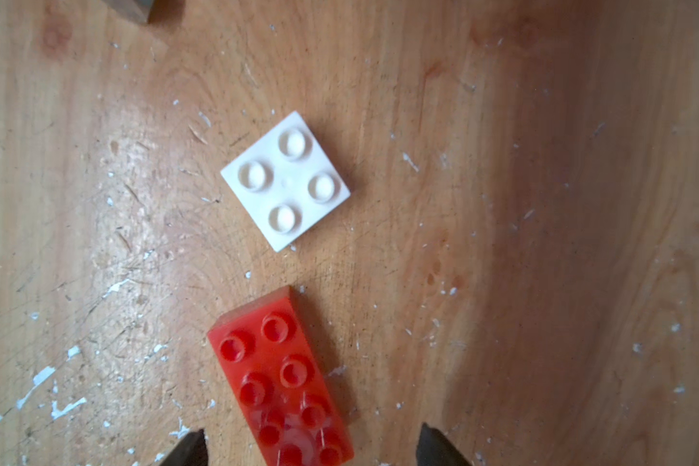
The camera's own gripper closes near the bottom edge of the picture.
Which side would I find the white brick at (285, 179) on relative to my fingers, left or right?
Easy: left.

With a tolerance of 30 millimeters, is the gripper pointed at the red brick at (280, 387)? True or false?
True.

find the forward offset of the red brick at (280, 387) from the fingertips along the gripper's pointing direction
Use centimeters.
The red brick at (280, 387): 2.4 centimeters.

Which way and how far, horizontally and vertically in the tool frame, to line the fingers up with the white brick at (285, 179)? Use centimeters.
It's 1.0 centimeters left and 6.3 centimeters up.

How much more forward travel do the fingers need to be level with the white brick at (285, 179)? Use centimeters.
Around 4.6 centimeters forward.

